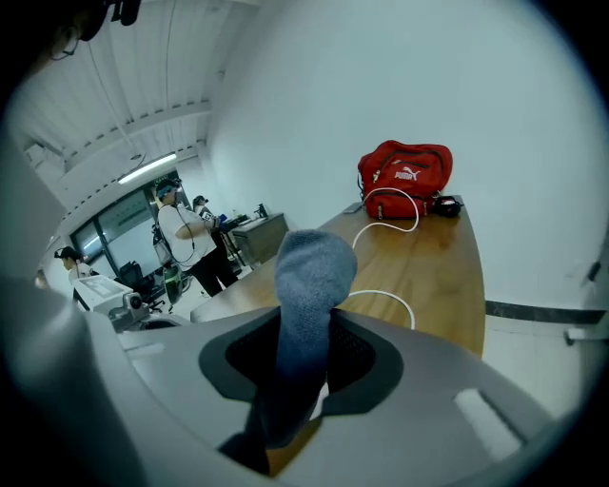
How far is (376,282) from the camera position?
26.6 cm

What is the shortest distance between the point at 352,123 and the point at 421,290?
0.840 m

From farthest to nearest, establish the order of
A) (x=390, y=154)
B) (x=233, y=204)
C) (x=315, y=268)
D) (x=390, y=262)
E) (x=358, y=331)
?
1. (x=233, y=204)
2. (x=390, y=154)
3. (x=390, y=262)
4. (x=315, y=268)
5. (x=358, y=331)

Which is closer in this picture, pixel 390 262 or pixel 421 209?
pixel 390 262

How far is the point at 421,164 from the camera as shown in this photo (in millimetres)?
388

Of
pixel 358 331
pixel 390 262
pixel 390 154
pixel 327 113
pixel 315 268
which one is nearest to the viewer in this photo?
pixel 358 331

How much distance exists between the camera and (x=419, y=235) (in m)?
0.340

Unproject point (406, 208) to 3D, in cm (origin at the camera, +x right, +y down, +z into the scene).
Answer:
(34.1, -10.5, 41.8)

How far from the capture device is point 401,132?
497 millimetres

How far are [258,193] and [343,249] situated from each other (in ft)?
6.204

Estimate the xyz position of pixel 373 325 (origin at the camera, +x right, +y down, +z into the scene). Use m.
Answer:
(0.039, 0.049, 0.071)

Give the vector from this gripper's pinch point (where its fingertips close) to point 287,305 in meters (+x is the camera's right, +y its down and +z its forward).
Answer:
(-0.004, -0.011, -0.021)

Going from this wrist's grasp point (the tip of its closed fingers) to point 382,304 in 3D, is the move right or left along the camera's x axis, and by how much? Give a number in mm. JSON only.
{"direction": "right", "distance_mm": 137}

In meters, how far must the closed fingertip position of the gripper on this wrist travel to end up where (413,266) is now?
0.277

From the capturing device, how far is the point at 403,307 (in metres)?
0.190

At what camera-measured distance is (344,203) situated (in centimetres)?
95.2

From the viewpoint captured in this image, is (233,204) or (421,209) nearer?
(421,209)

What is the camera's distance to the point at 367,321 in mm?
77

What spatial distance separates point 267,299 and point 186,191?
4.186 m

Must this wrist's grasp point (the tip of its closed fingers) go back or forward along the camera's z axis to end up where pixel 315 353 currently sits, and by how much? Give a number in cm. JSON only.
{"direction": "back", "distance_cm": 2.4}

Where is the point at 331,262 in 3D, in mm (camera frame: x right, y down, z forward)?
(18, 15, 96)

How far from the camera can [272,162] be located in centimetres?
128.7

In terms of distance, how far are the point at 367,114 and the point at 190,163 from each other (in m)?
4.246

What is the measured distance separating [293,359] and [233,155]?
2422 millimetres

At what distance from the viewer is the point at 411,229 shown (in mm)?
374

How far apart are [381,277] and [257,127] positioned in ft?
5.380

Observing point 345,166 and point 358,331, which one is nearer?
point 358,331
